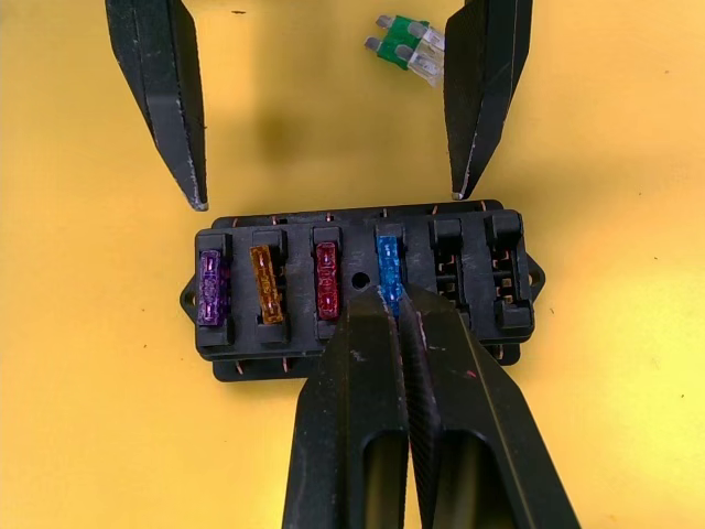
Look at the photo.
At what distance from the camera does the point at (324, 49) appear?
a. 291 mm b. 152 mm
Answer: b
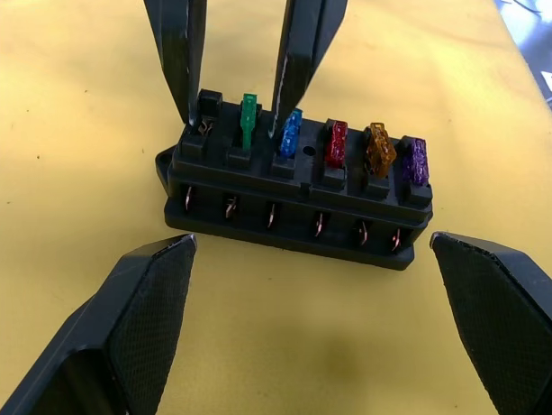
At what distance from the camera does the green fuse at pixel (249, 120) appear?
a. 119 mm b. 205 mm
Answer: a
